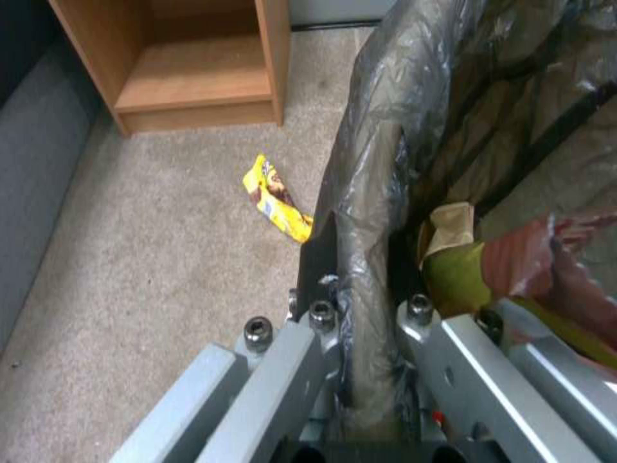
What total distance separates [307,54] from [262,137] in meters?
0.262

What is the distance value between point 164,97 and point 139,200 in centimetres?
18.9

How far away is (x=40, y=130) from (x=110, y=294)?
300 millimetres

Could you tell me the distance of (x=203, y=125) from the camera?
2.495ft

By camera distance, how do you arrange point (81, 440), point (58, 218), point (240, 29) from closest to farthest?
point (81, 440)
point (58, 218)
point (240, 29)

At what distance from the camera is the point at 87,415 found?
48.0cm

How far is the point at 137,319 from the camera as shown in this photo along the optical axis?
549mm

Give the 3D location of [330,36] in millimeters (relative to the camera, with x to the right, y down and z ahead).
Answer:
(62, -426, 895)

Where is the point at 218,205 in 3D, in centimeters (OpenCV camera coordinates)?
(-18.5, -4.7, 65.3)

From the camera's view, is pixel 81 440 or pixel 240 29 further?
pixel 240 29

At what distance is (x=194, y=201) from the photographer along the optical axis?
0.662 metres

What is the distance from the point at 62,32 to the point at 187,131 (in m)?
0.302

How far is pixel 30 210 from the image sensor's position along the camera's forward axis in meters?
0.593

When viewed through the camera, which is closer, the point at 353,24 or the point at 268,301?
the point at 268,301

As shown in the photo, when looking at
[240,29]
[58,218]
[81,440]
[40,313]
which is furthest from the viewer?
[240,29]

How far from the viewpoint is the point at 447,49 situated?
0.128m

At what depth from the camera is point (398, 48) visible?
12.4cm

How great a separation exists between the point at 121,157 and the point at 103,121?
13.7 cm

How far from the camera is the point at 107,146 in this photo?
76.3 cm

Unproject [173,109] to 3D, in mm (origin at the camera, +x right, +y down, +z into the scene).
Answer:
(-315, -222, 736)

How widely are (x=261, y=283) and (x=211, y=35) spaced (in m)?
0.554

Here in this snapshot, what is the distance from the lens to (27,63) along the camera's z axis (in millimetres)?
590
